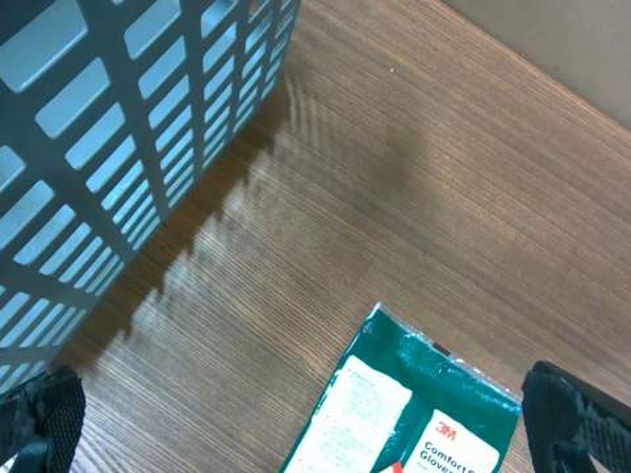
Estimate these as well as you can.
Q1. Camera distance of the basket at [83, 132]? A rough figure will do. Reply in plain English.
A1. The camera is 14 cm from the basket at [83, 132].

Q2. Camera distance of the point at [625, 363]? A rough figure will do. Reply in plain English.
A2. The camera is 35 cm from the point at [625, 363].

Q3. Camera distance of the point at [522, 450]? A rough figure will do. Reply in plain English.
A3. The camera is 32 cm from the point at [522, 450].

